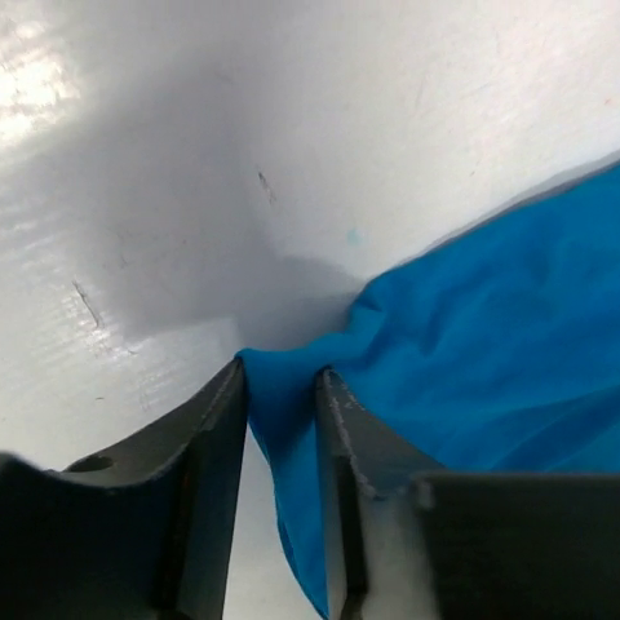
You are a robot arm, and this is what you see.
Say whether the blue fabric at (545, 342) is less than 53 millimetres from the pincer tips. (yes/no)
No.

